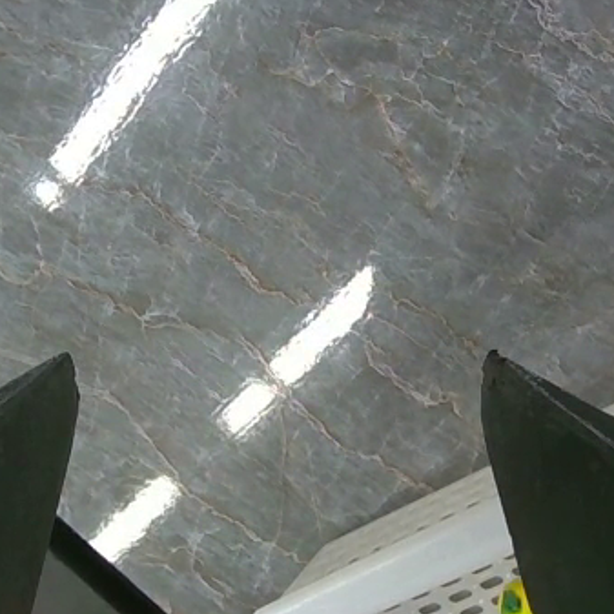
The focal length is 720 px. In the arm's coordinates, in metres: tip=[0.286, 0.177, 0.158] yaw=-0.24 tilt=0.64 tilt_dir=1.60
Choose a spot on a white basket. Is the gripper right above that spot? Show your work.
White basket: at (429, 613)
Spot straight below the gripper: (350, 243)
Gap right in the image ≈ 0.039 m
Gap up in the image ≈ -0.171 m
Image right, in the arm's axes = (cos(yaw), sin(yaw)) = (cos(-0.24), sin(-0.24)) = (0.971, -0.238)
Image up, in the arm's axes = (-sin(yaw), cos(yaw)) = (0.238, 0.971)
Move = gap right · image right + gap up · image up = 0.039 · (0.971, -0.238) + (-0.171) · (0.238, 0.971) = (-0.003, -0.175) m
New position = tip + move = (0.286, 0.177) + (-0.003, -0.175) = (0.283, 0.002) m
Length of the move = √((-0.003)² + (-0.175)²) = 0.175 m
Lined up (within 0.02 m)? 0.175 ≥ 0.02, so no
